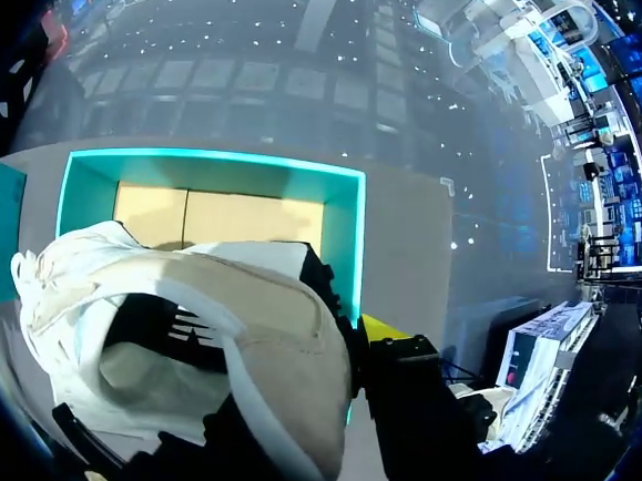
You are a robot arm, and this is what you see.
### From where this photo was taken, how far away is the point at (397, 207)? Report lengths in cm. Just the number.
40.8

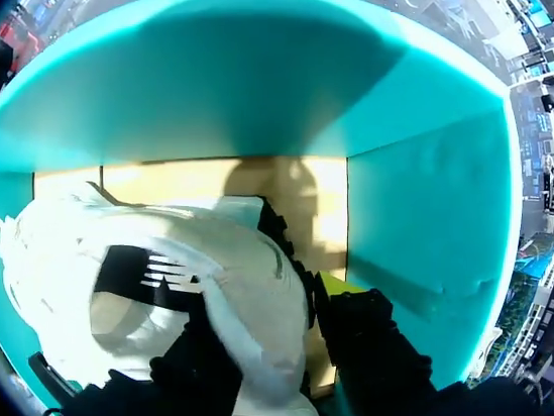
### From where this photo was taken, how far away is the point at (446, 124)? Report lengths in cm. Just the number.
6.2

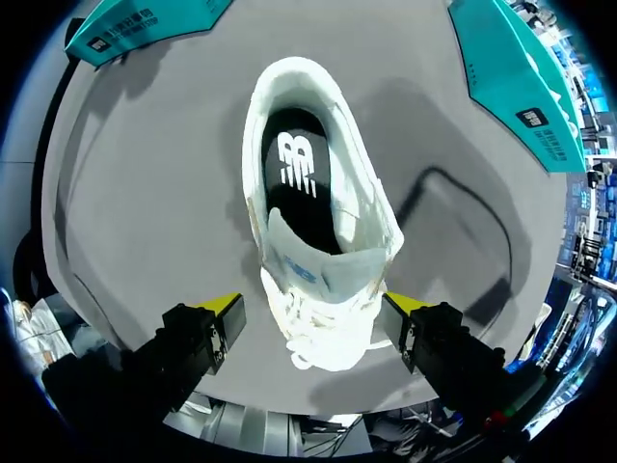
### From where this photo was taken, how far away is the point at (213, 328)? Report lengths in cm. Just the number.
6.8

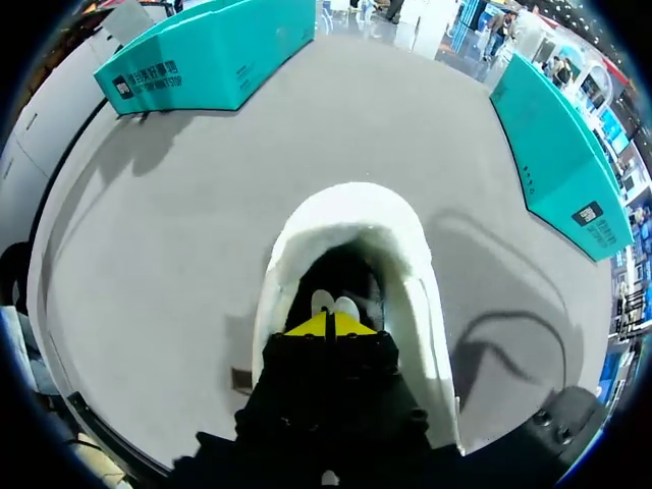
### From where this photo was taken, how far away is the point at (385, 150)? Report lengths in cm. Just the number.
21.2

